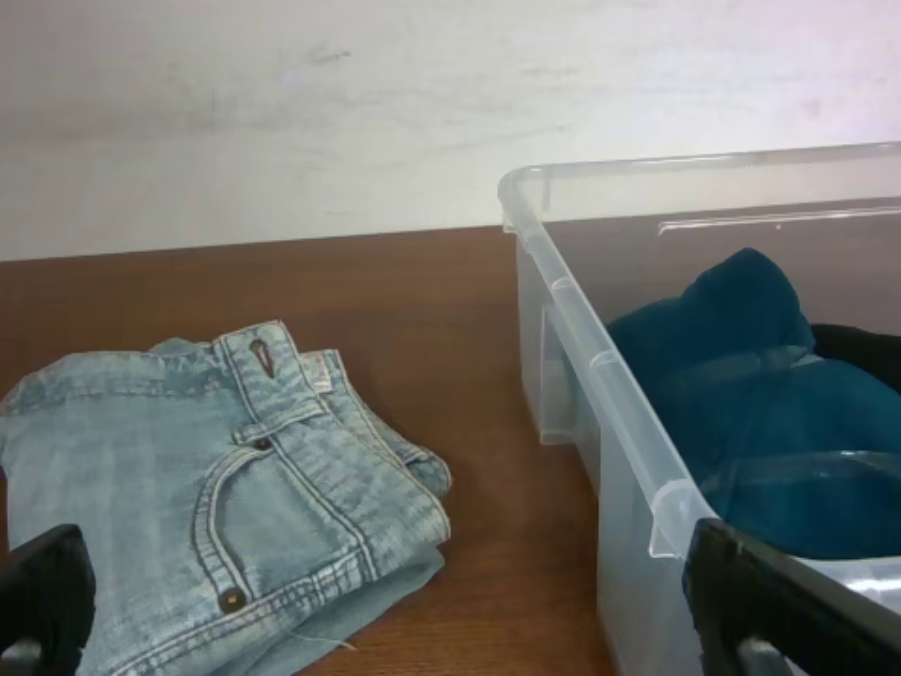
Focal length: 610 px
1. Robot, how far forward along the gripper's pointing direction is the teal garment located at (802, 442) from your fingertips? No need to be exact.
approximately 14cm
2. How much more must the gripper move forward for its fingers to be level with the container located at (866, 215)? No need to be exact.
approximately 28cm
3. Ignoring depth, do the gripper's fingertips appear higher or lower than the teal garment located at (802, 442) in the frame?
lower
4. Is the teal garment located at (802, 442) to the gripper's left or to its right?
right
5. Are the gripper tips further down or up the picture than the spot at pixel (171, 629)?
up
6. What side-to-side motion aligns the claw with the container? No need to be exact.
right: 28cm
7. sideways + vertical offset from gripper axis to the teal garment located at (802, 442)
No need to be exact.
right: 17cm / down: 8cm
